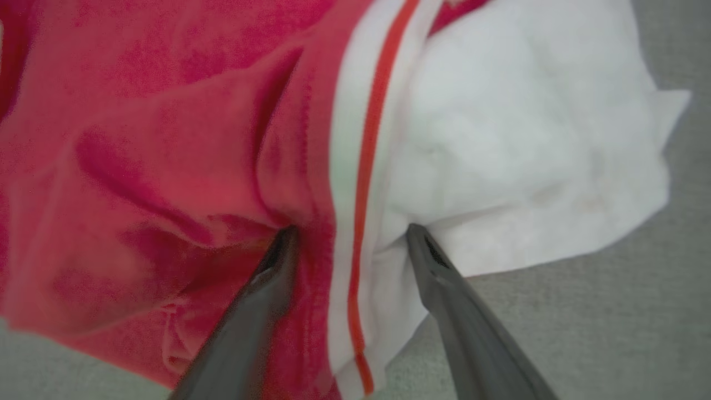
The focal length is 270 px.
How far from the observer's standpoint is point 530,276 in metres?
0.129

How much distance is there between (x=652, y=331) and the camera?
12.1 centimetres

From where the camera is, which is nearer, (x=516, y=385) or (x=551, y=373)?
(x=516, y=385)

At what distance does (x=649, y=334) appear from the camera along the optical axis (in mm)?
121

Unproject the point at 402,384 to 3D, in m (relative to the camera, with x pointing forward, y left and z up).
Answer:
(0.125, -0.022, -0.089)

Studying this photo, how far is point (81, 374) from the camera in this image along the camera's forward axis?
144mm

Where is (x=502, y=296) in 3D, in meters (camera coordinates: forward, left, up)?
(0.128, -0.071, -0.049)

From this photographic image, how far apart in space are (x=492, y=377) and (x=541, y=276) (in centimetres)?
9.5

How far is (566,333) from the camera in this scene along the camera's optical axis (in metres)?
0.124

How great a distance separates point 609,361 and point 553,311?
0.035 m

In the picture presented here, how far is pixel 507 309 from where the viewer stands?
12.7cm

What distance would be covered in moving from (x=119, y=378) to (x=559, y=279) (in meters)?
0.233

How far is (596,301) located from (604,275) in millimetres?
13

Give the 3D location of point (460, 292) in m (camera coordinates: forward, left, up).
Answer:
(0.073, -0.028, -0.027)

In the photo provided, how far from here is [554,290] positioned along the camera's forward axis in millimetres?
127

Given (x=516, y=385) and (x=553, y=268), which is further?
(x=553, y=268)

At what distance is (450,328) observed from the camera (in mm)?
70

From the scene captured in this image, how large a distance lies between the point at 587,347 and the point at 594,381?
1.6 cm

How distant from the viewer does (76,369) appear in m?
0.146
